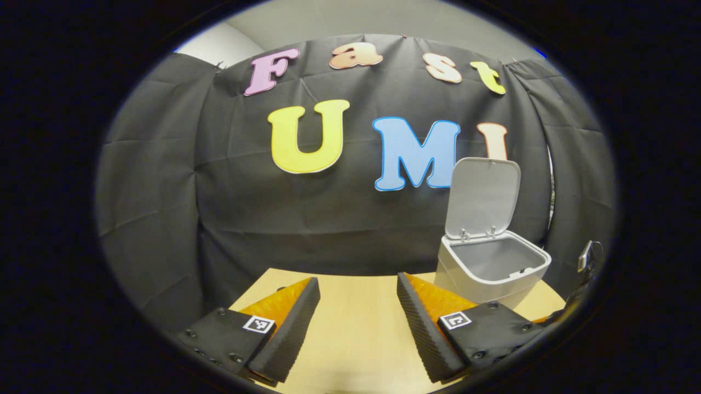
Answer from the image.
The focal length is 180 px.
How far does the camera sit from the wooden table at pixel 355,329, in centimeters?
About 36.4 cm.
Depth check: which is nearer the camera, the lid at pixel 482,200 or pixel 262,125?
The lid at pixel 482,200.
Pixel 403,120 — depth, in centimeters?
About 62.5 cm.
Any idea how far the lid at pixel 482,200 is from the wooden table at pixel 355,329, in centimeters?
About 50.2 cm.
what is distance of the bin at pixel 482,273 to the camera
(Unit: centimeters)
About 37.0 cm.
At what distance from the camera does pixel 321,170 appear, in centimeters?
About 67.9 cm.
